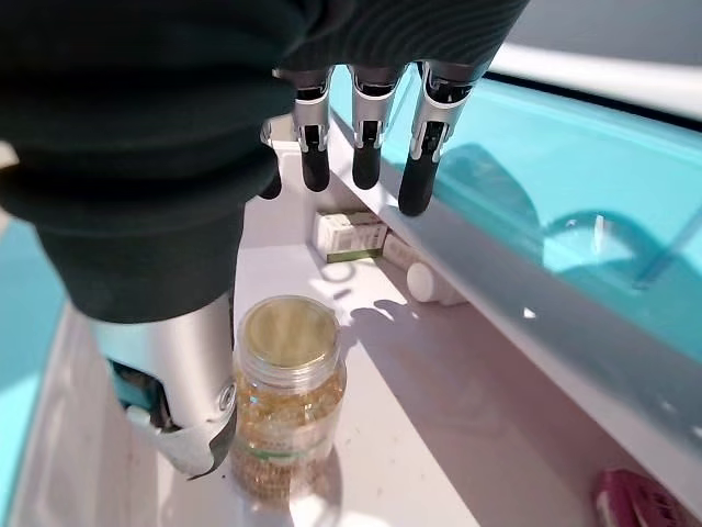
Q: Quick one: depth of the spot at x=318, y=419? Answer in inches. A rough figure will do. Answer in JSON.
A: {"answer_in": 6}
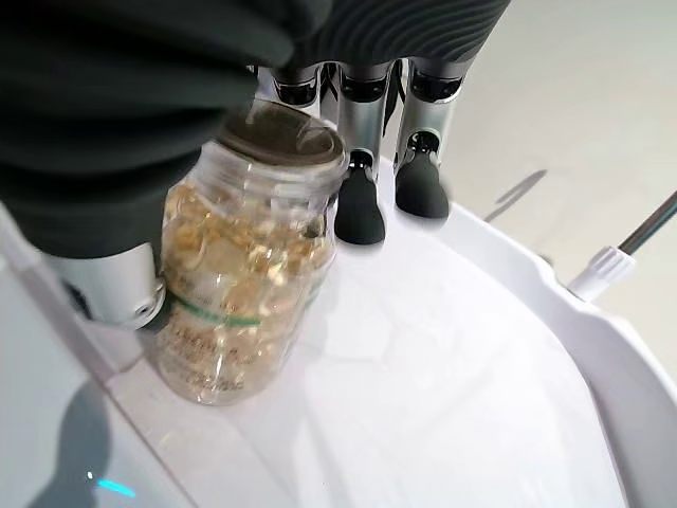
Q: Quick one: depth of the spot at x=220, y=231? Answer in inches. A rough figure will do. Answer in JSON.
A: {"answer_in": 4}
